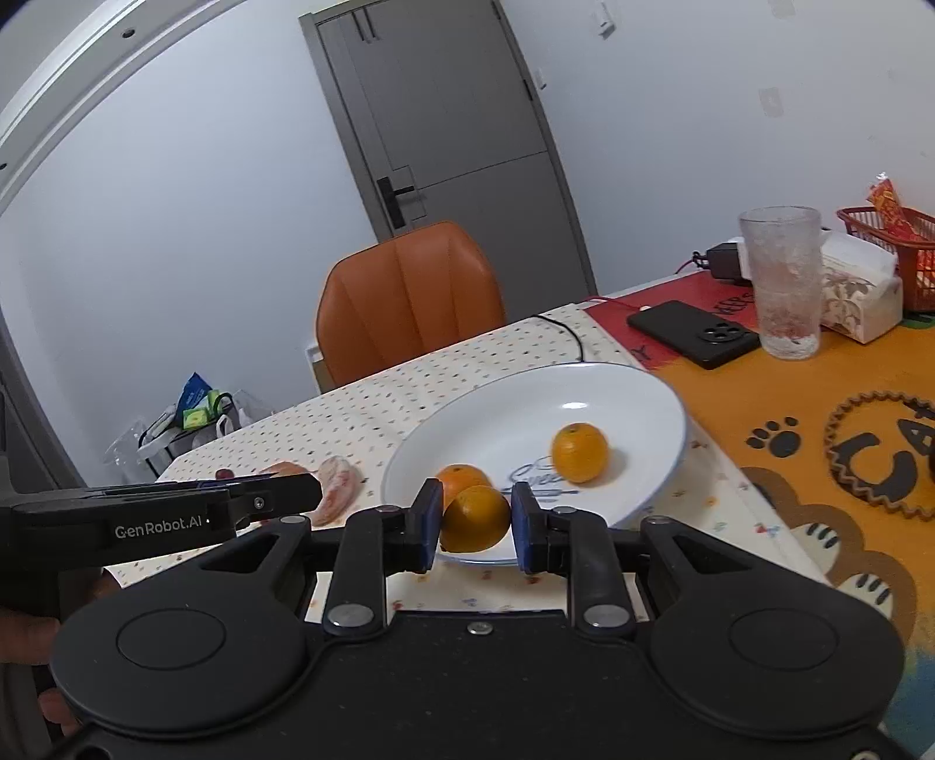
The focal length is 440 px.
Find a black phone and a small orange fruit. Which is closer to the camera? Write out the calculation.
Black phone: at (709, 339), depth ≈ 37.8 cm
Small orange fruit: at (579, 447), depth ≈ 26.4 cm
Depths: 26.4 < 37.8
Closer: small orange fruit
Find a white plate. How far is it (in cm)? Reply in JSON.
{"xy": [501, 428], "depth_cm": 35.7}
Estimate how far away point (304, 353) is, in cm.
198.7
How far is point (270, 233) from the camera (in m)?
1.753
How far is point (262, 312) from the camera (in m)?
1.883
